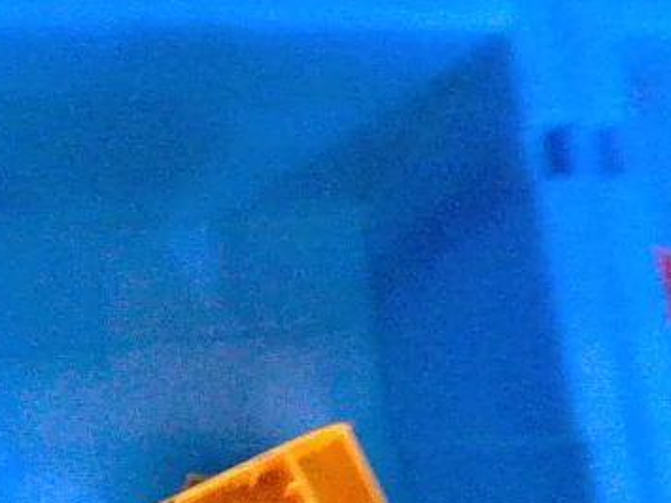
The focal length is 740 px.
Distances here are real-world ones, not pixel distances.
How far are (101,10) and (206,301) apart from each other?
11.4cm

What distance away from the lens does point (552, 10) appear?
0.477 feet

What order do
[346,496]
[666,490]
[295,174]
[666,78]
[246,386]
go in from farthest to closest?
[246,386] > [295,174] > [666,78] > [346,496] > [666,490]

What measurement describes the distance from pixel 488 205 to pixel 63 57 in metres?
0.086

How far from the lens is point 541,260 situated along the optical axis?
13.4cm

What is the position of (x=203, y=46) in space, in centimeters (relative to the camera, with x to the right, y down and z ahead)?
(-2.4, -3.7, 13.6)

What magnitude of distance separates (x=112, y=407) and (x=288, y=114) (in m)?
0.104

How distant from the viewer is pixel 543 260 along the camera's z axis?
0.133m

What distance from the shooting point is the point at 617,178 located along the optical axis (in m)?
0.139

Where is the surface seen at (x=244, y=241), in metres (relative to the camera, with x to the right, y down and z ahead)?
(-0.028, -0.003, 0.231)

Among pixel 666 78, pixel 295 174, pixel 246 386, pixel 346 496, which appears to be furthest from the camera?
pixel 246 386

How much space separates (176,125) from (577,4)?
0.283 feet

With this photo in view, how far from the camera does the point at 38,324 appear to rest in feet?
0.701

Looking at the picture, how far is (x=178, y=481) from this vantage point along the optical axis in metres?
0.210

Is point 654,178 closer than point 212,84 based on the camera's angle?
No

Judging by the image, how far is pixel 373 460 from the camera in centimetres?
22.0

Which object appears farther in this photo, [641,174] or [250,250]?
[250,250]

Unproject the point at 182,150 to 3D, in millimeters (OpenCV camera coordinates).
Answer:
(-36, -24, 175)

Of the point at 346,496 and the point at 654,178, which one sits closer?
the point at 346,496

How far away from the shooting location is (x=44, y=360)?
0.212 metres

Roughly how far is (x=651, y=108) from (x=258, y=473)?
0.128 meters

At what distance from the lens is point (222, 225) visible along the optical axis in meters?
0.229

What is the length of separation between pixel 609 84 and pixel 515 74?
19 millimetres
